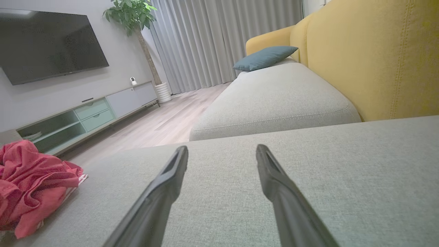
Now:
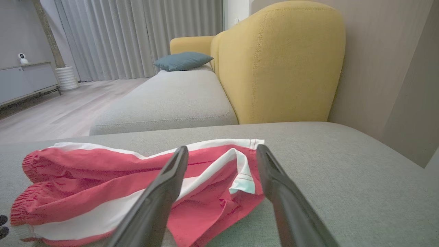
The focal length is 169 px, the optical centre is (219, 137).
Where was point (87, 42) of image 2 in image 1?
[176, 60]
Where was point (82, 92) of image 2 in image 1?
[174, 102]
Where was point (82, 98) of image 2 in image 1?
[175, 108]
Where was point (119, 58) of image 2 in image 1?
[201, 69]
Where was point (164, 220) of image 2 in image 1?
on the gripper
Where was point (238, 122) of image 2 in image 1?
[361, 118]
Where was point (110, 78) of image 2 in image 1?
[194, 88]
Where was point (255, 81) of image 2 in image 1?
[405, 53]
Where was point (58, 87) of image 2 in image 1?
[157, 100]
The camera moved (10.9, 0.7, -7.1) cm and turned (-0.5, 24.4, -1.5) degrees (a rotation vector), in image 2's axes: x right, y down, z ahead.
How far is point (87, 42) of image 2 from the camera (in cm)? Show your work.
In image 1: (176, 60)
Lens distortion: small
Corrected for the turn = (176, 60) rotated by (0.5, -24.4, 1.5) degrees = (86, 37)
Shift in y = 37 − 42 = -5 px, too small to triangulate
Depth by eye ≈ 315.1 cm
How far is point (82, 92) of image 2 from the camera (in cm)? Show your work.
In image 1: (174, 102)
Lens distortion: small
Corrected for the turn = (174, 102) rotated by (0.5, -24.4, 1.5) degrees = (82, 89)
Shift in y = 89 − 92 = -3 px, too small to triangulate
Depth by eye ≈ 259.7 cm
